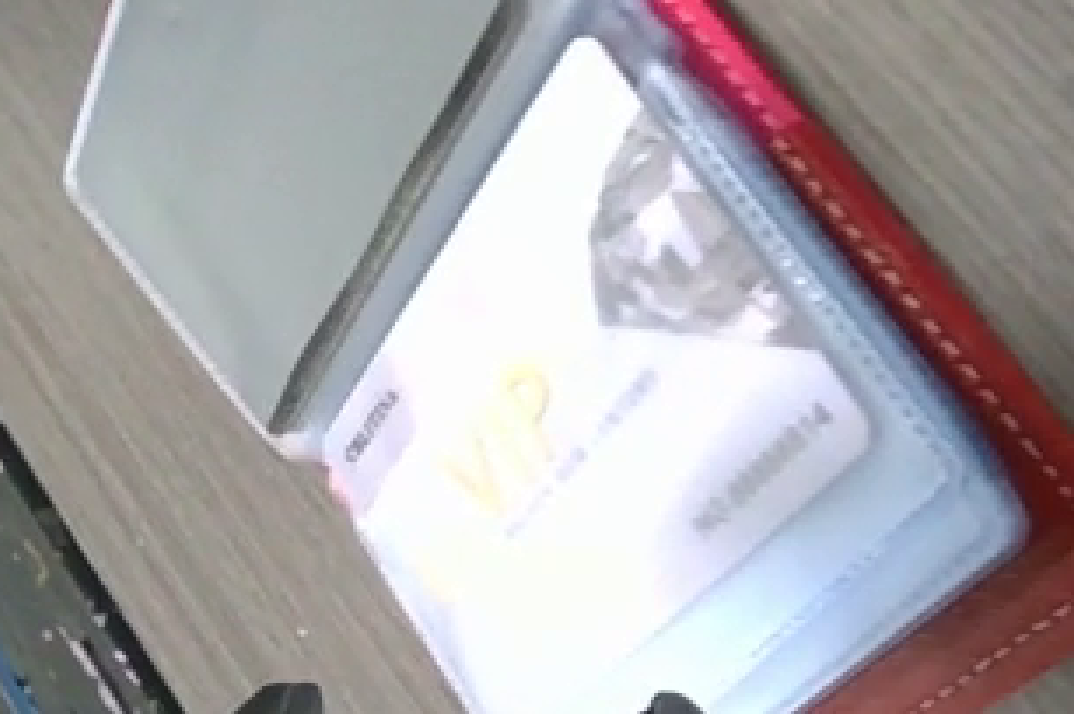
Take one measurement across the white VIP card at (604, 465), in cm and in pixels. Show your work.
True size ≈ 5.2 cm
Opposite edges: (441, 253), (701, 592)
Size in the image = √((701 - 441)² + (592 - 253)²) = 427 px
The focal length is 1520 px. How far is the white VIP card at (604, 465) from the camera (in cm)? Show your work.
Depth = focal length × true size / size in the image = 1520 × 5.2 / 427 = 18.5 cm
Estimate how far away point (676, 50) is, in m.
0.156
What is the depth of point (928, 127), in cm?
14.3
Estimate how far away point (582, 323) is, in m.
0.174
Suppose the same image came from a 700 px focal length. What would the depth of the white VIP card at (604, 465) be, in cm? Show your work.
Depth = focal length × true size / size in the image = 700 × 5.2 / 427 = 8.5 cm
